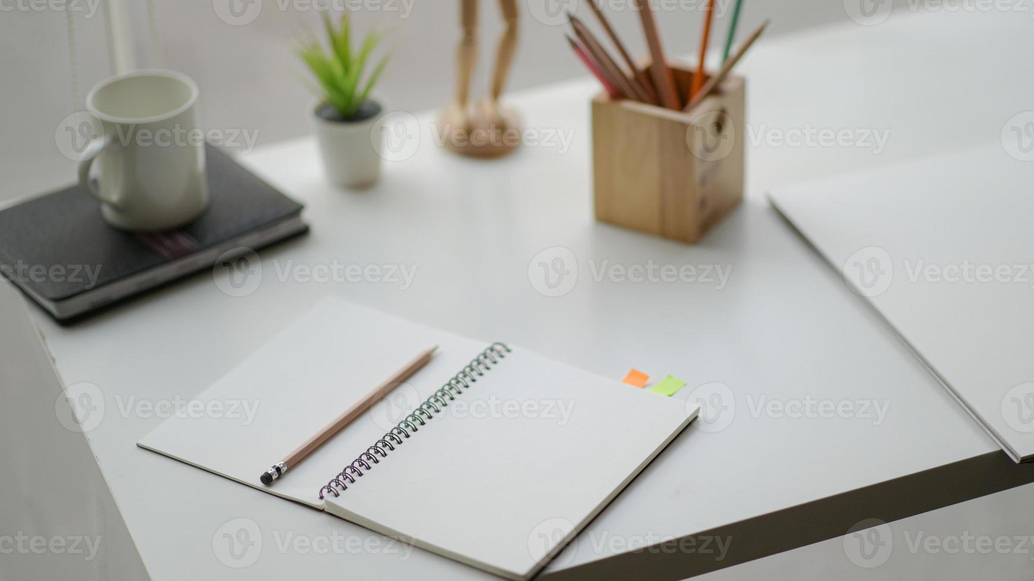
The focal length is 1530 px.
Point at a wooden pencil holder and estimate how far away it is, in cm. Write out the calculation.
Pixel: (669, 160)
Endpoints: (597, 201), (744, 119)
Size in the image = √((744 − 597)² + (201 − 119)²) = 168 px
Physical size ≈ 12.6 cm
Depth = focal length × physical size ÷ size in the image = 1530 × 12.6 ÷ 168 = 114.8 cm
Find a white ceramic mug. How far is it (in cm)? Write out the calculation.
Pixel: (147, 150)
Endpoints: (143, 72), (151, 229)
Size in the image = √((151 − 143)² + (229 − 72)²) = 157 px
Physical size ≈ 11.7 cm
Depth = focal length × physical size ÷ size in the image = 1530 × 11.7 ÷ 157 = 114.0 cm
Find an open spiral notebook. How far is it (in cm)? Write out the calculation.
Pixel: (436, 455)
Endpoints: (164, 422), (647, 463)
Size in the image = √((647 − 164)² + (463 − 422)²) = 485 px
Physical size ≈ 30.6 cm
Depth = focal length × physical size ÷ size in the image = 1530 × 30.6 ÷ 485 = 96.5 cm
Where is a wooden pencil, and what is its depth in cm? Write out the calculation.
Pixel: (346, 418)
Endpoints: (263, 482), (436, 347)
Size in the image = √((436 − 263)² + (482 − 347)²) = 219 px
Physical size ≈ 14.0 cm
Depth = focal length × physical size ÷ size in the image = 1530 × 14.0 ÷ 219 = 97.8 cm
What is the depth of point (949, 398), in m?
0.98
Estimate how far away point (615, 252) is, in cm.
114.9
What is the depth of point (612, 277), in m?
1.12
